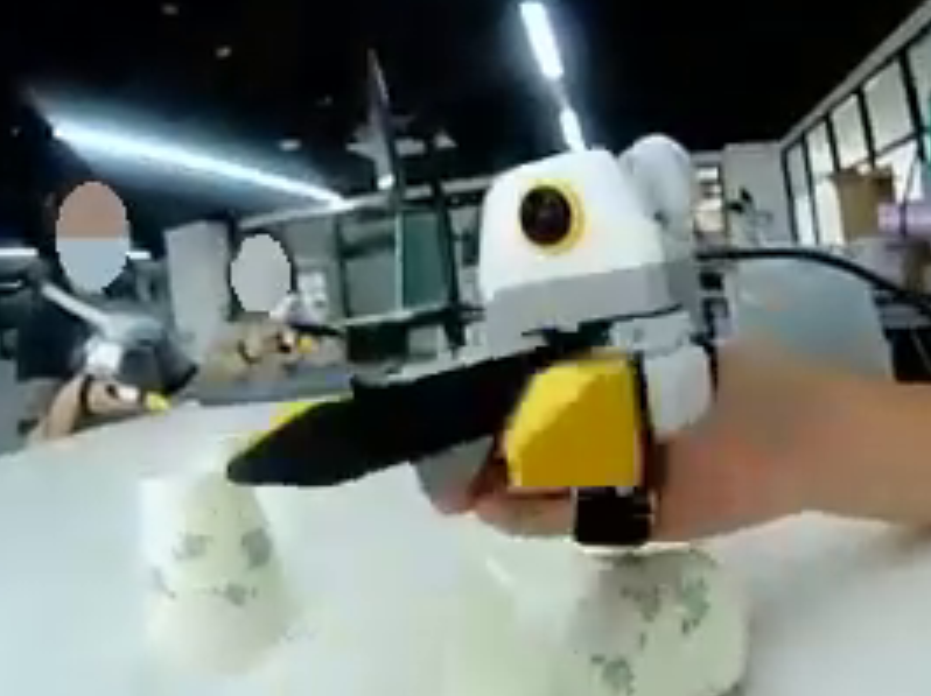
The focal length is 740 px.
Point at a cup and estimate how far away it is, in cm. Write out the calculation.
Location: (218, 599)
Edge pixels: (146, 572), (279, 565)
Span in pixels = √((279 − 146)² + (572 − 565)²) = 133 px
Actual span ≈ 6.0 cm
Depth = focal length × actual span ÷ span in pixels = 740 × 6.0 ÷ 133 = 33.4 cm
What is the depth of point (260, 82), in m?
4.192
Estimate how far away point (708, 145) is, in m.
5.258
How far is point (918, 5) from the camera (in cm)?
337.8
